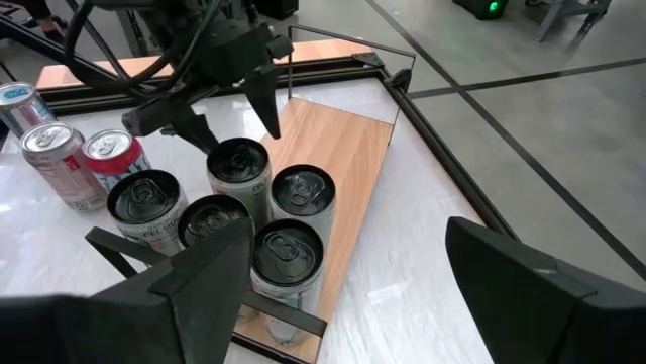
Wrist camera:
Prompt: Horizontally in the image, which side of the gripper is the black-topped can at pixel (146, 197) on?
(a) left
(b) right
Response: a

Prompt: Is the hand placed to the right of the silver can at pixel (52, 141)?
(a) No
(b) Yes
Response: b

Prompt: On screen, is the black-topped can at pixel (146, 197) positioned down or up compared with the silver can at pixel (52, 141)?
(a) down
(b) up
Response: a

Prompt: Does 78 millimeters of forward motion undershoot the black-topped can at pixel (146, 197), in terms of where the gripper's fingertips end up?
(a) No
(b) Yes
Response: b

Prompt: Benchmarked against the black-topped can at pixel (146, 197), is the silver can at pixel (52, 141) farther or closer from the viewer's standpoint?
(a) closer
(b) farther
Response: b

